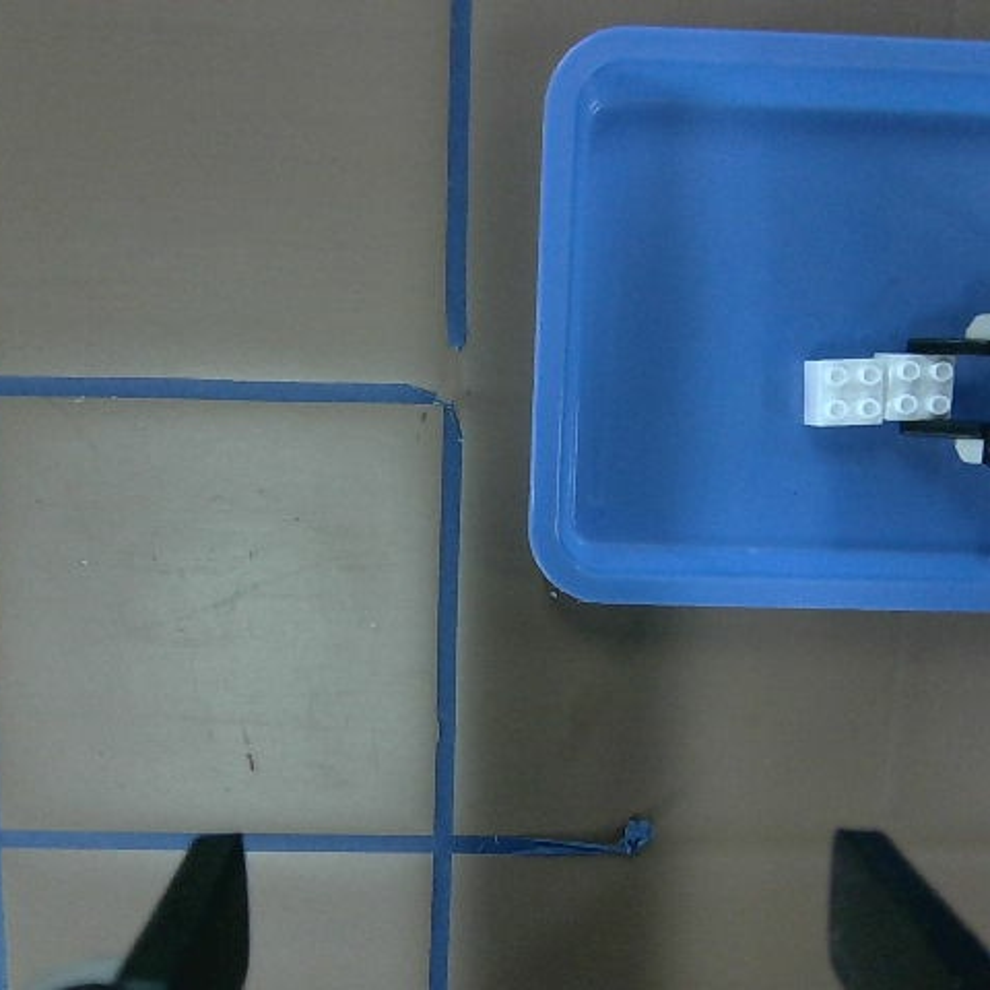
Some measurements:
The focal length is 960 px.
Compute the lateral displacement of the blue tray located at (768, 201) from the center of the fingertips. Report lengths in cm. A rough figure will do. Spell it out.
Right: thirteen centimetres
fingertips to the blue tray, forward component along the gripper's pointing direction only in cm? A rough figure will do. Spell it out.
Thirty-three centimetres
